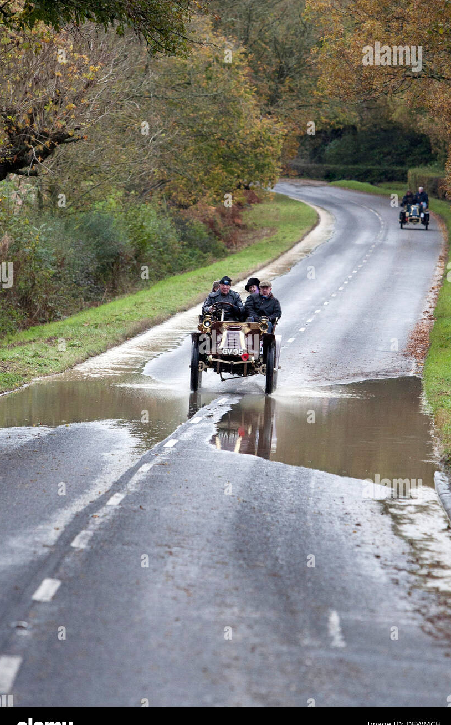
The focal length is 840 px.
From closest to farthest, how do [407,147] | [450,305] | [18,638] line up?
[18,638]
[450,305]
[407,147]

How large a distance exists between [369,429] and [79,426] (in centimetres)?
456

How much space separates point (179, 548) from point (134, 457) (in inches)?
143

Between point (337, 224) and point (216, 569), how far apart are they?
48.0 m

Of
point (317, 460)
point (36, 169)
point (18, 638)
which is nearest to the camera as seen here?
point (18, 638)

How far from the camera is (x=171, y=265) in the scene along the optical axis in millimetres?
41373

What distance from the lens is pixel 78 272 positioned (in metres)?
32.0

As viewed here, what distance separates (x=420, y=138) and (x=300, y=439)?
6845 cm

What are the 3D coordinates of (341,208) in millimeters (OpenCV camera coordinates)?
(8470, -11197, 61741)

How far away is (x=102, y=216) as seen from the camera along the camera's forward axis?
112 ft

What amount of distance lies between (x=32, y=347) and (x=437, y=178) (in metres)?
47.7

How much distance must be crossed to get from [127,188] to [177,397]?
86.4 ft

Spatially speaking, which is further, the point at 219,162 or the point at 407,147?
the point at 407,147

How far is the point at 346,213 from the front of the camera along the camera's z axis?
58.9 metres

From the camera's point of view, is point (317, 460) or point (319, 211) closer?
point (317, 460)

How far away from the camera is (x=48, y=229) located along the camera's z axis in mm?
27271

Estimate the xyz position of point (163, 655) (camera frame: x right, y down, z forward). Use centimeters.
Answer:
(-41, 192, 554)

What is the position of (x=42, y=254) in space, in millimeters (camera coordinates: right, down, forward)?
(-5796, -3430, 26887)

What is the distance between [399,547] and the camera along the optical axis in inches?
317

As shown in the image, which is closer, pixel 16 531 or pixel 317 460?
pixel 16 531

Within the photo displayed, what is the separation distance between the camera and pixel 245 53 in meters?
56.7

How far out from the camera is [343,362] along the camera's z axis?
780 inches

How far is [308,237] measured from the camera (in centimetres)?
4912
